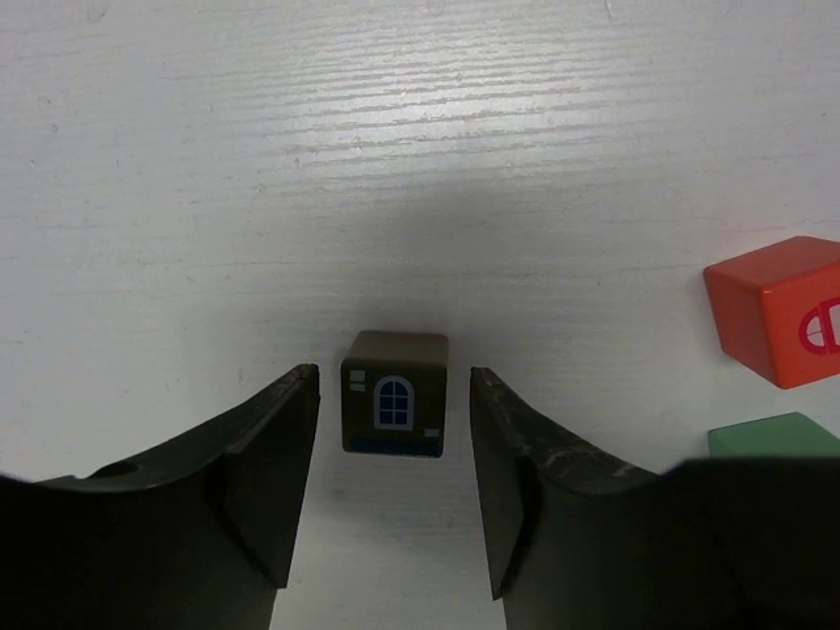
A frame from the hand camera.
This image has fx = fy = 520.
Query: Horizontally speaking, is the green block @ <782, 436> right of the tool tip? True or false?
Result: True.
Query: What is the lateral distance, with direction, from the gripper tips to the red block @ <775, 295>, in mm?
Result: 96 mm to the right.
